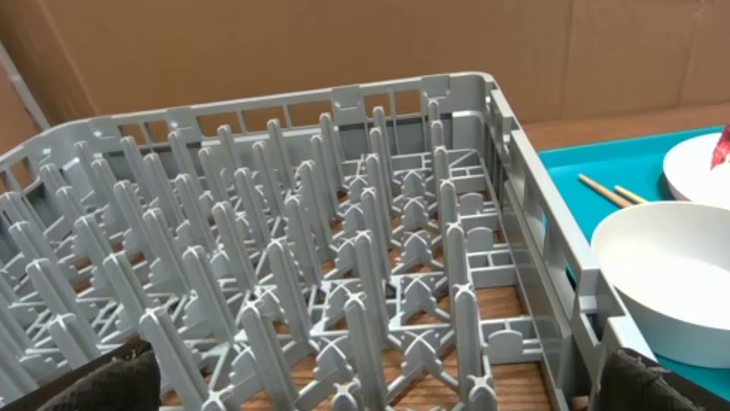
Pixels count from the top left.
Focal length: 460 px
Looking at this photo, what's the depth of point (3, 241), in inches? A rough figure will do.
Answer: About 17 inches.
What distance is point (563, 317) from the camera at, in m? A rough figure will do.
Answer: About 0.23 meters.
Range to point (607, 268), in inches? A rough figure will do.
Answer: About 12 inches.
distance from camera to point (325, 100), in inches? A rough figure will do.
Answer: About 20 inches.
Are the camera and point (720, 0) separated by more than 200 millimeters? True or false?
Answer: True.
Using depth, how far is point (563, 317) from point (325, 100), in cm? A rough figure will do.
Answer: About 35 centimeters.
